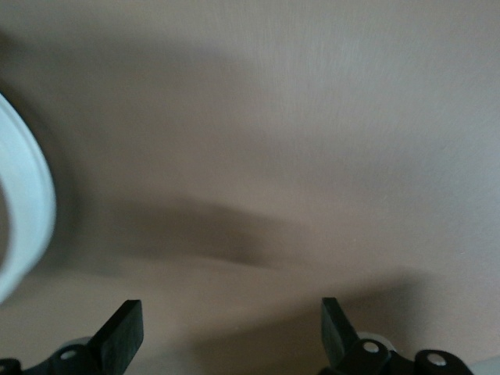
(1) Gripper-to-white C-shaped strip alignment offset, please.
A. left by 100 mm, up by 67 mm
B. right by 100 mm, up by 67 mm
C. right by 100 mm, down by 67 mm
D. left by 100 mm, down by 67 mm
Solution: A
